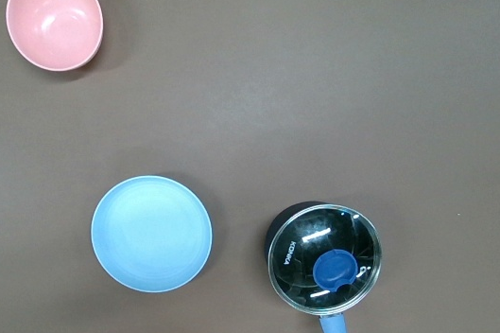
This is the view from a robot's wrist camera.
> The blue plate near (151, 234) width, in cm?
about 19.8 centimetres
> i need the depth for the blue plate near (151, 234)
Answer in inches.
about 24.5 inches
